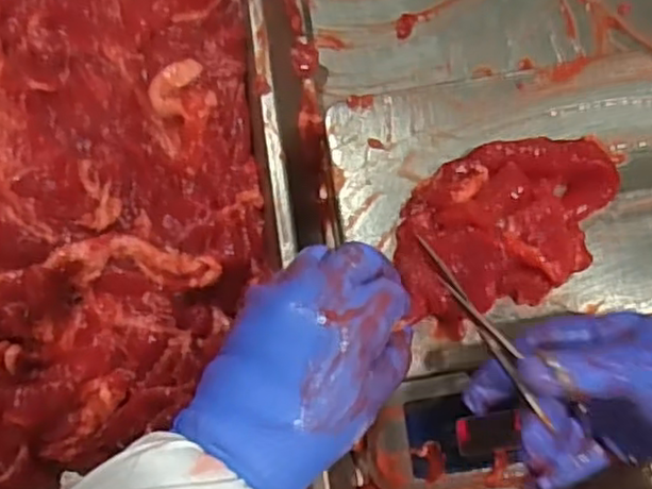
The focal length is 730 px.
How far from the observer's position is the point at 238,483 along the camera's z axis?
0.339 metres

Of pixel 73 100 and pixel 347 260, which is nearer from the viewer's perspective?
pixel 347 260

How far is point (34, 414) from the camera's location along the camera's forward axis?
530 millimetres

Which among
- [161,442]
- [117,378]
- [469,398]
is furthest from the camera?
[117,378]

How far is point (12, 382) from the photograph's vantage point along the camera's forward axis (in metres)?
0.546

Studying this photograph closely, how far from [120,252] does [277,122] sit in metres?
0.153

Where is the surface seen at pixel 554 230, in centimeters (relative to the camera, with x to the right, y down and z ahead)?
(13.3, -0.8, 42.0)

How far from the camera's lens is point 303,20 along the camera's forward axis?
654 mm

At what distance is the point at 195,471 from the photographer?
333 mm

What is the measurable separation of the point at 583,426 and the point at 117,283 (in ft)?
1.140

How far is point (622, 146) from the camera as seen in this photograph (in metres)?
0.461

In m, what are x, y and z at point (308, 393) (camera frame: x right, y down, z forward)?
(-0.008, 0.072, 0.352)

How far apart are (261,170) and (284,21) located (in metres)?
0.140

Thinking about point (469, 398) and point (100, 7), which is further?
point (100, 7)

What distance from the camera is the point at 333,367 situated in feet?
1.162

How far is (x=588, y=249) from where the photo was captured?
442 mm

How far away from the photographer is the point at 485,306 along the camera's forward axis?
16.86 inches

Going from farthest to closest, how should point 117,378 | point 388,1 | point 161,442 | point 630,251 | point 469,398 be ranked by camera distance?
1. point 388,1
2. point 117,378
3. point 630,251
4. point 469,398
5. point 161,442

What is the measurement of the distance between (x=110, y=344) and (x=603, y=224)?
361 millimetres

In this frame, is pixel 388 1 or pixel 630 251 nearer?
pixel 630 251

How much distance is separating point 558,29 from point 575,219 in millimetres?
269

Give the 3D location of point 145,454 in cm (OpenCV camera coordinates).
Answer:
(-8.4, 9.8, 34.6)

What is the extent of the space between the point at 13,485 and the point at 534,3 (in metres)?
0.573
